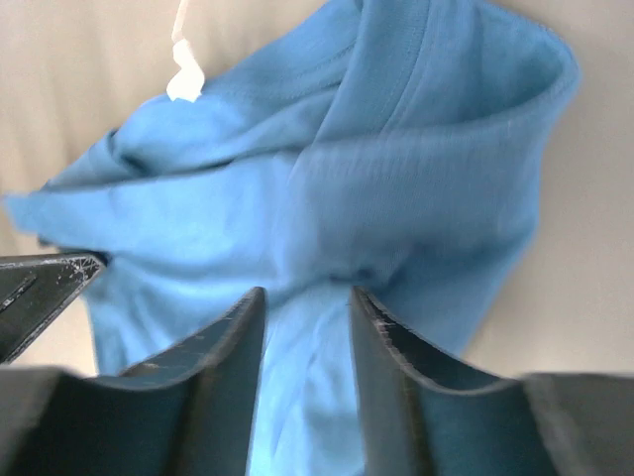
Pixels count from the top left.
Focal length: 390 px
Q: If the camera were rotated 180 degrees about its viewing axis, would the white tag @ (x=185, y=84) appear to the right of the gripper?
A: yes
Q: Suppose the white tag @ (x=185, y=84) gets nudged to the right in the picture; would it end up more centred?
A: yes
